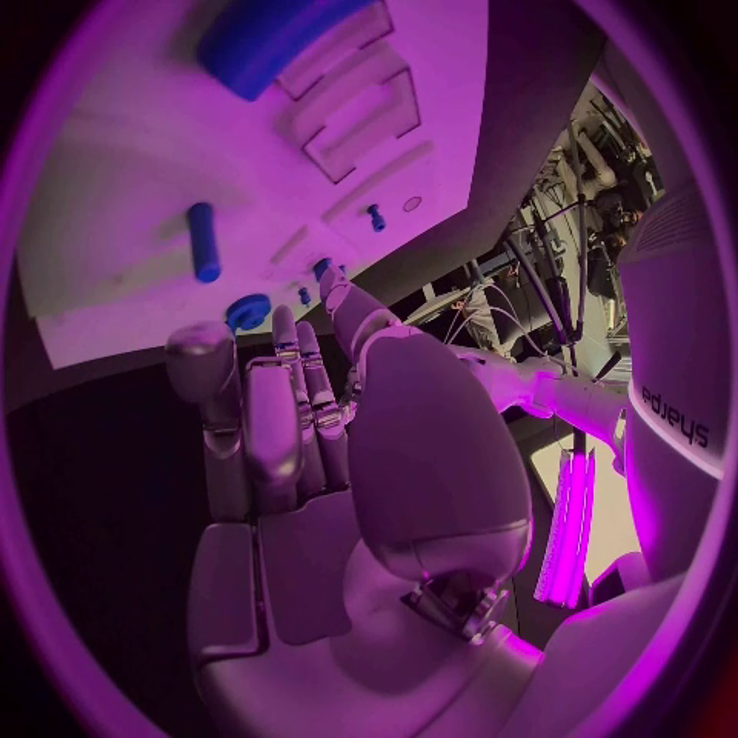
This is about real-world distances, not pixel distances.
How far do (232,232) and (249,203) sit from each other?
28 mm

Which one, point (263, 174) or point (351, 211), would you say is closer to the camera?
point (263, 174)

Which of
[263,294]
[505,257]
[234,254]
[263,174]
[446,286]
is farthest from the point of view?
[446,286]

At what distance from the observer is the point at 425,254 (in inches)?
15.53

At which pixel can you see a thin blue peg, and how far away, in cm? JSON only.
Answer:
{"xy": [202, 243], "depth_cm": 8.6}

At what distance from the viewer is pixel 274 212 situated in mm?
140

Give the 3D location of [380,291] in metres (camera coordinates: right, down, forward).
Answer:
(0.042, -0.151, 0.494)

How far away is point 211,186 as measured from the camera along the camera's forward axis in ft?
0.288

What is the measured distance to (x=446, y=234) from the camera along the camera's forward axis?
333mm

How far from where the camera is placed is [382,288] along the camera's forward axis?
0.478 meters

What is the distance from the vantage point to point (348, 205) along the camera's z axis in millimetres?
165

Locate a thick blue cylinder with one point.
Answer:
(269,34)

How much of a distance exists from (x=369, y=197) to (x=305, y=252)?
0.084 meters

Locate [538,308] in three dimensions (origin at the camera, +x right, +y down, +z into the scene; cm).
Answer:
(128.7, -35.4, 117.2)

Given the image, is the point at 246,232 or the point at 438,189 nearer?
the point at 246,232

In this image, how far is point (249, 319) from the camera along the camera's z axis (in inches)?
9.52

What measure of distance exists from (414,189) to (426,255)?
0.801ft

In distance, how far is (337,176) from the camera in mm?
114

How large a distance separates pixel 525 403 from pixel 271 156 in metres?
0.551
